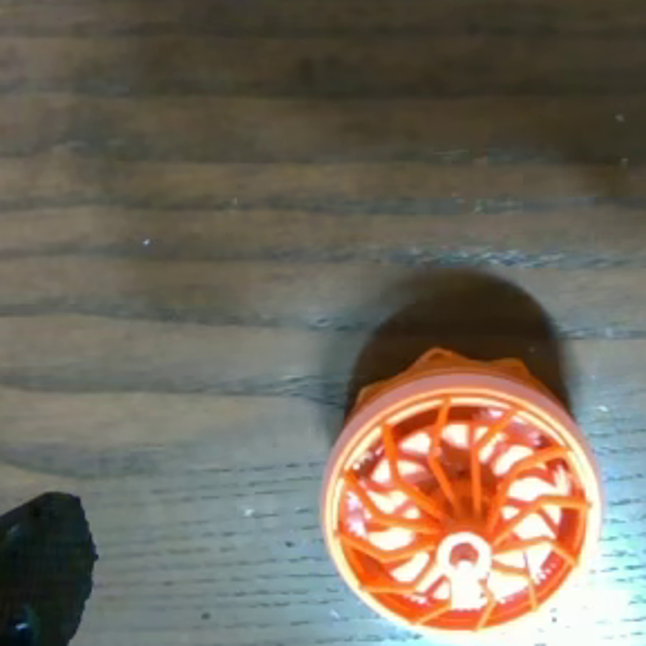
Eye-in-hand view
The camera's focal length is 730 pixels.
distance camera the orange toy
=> 12.6 cm
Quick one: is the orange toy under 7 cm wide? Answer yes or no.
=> yes
